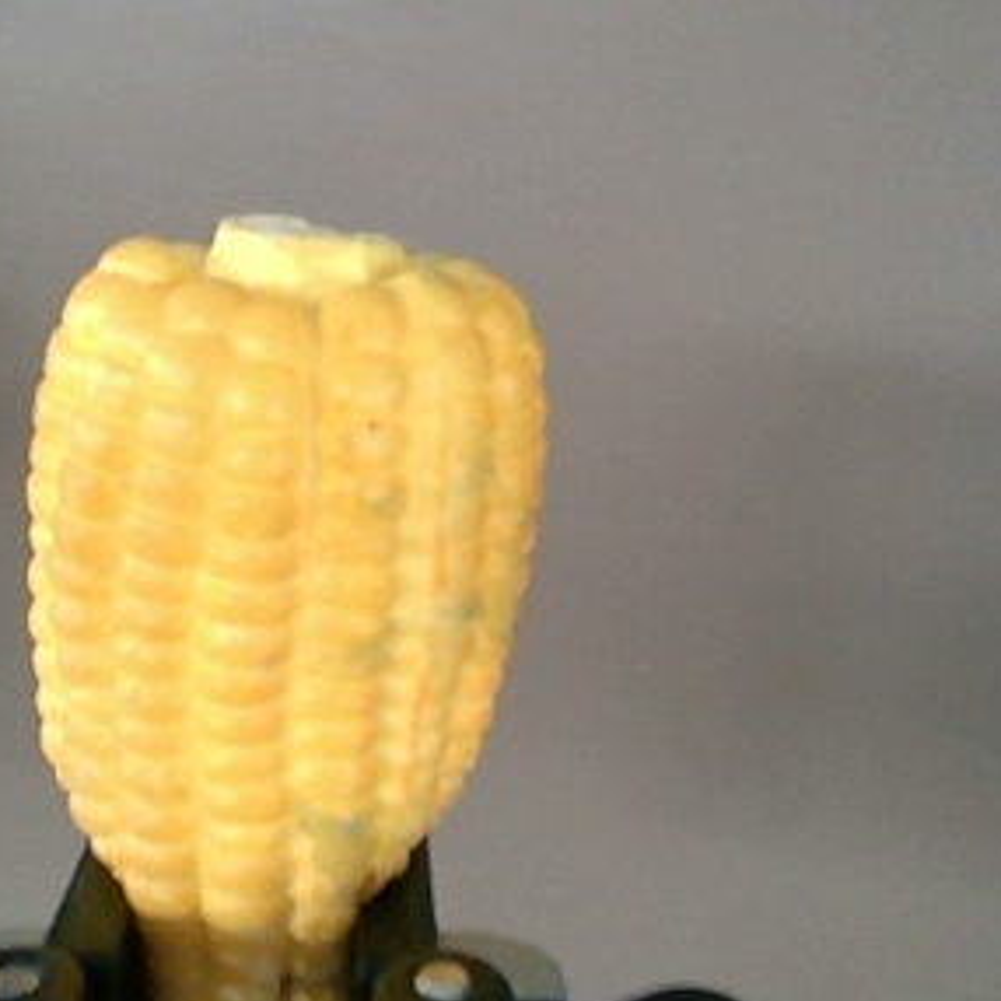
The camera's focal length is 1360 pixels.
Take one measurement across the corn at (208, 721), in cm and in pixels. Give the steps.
Real size ≈ 4.2 cm
Opposite edges: (43, 721), (488, 721)
Size in pixels = 488 − 43 = 445 px
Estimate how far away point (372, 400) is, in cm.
11.3
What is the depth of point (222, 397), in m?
0.113
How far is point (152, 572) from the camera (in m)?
0.116
